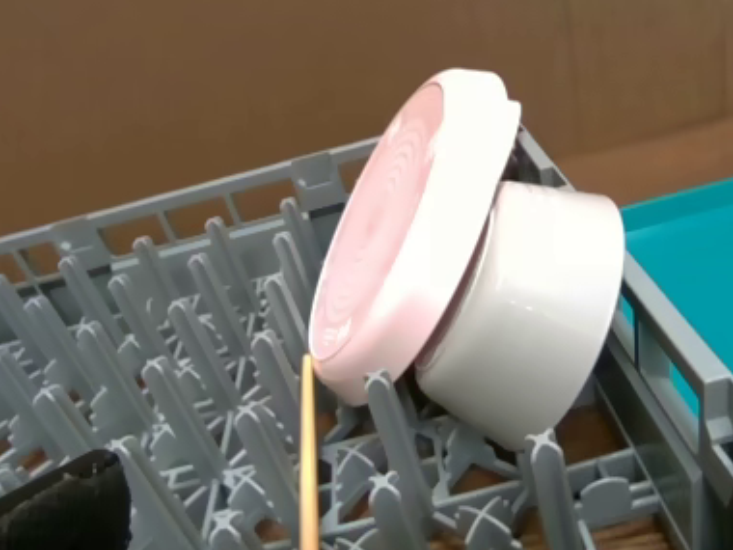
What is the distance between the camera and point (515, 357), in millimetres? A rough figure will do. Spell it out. two hundred twenty-four millimetres
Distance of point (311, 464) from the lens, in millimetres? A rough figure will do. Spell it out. two hundred seventy-one millimetres
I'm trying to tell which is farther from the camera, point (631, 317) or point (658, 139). point (658, 139)
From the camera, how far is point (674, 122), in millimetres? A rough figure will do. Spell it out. five hundred eighty-one millimetres
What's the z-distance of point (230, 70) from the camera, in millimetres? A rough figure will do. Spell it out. five hundred seventy-three millimetres
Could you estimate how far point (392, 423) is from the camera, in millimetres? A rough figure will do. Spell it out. two hundred fifty-four millimetres
